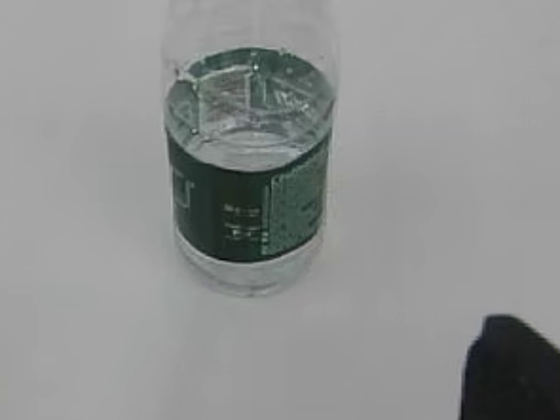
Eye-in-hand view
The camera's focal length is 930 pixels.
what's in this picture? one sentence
A clear plastic bottle with a dark green label stands on a plain pale surface, with a dark gripper tip poking in at the bottom right.
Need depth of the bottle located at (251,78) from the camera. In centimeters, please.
29.4 centimeters.
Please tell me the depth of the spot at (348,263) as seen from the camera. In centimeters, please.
38.9 centimeters.
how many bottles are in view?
just one
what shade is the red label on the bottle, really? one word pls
Green
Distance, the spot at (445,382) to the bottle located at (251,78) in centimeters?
14.2 centimeters.
